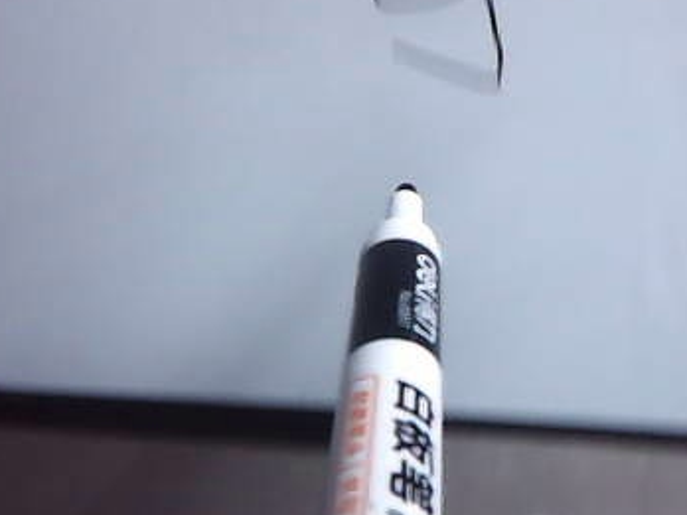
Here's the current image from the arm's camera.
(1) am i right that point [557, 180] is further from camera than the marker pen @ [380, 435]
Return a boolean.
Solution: true
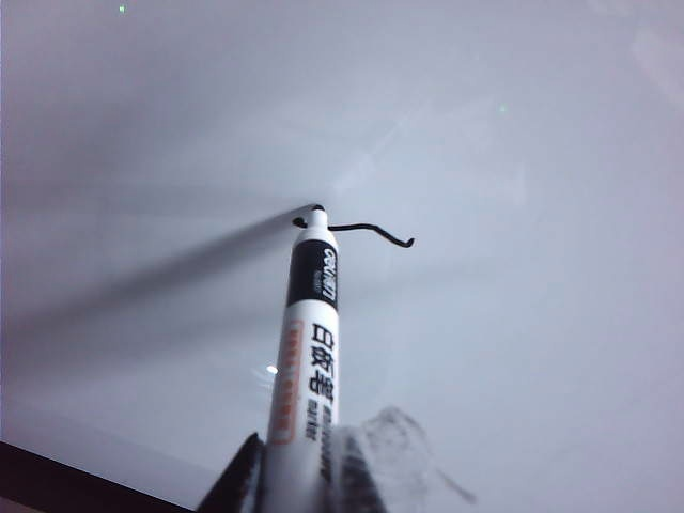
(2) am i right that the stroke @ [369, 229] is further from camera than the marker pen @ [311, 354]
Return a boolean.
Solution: true
